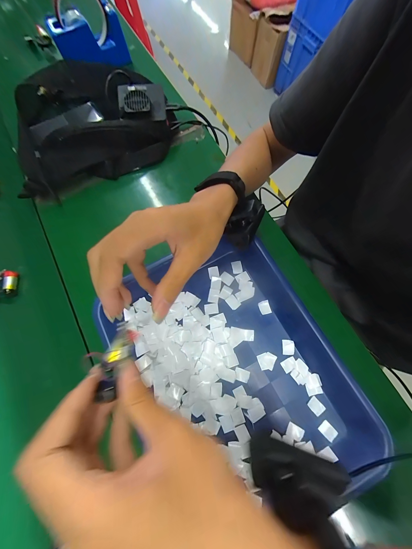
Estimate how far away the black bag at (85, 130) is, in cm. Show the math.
Edge pixels: (17, 132), (173, 132)
True span ≈ 26.2 cm
Span in pixels = 173 − 17 = 156 px
Focal length ≈ 210 px
Depth = focal length × true span ÷ span in pixels = 210 × 26.2 ÷ 156 = 35.3 cm
